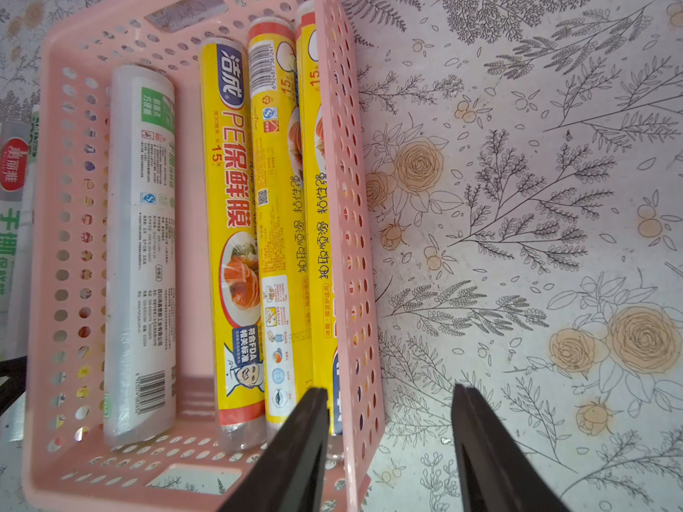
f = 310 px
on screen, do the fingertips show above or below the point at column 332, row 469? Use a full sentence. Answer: The fingertips appear above the point at column 332, row 469 in the shot.
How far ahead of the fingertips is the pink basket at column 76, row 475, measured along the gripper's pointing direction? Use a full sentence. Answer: The gripper's remaining advance to be level with the pink basket at column 76, row 475 is 2.4 inches.
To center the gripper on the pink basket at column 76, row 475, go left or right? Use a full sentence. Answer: To reach the pink basket at column 76, row 475, the hand has to go left.
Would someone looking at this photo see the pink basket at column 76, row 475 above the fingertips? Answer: No.
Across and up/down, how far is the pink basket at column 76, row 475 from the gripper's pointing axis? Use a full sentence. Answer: To line the gripper up with the pink basket at column 76, row 475 in its own frame, it should move 8.9 inches left and 6.1 inches down.
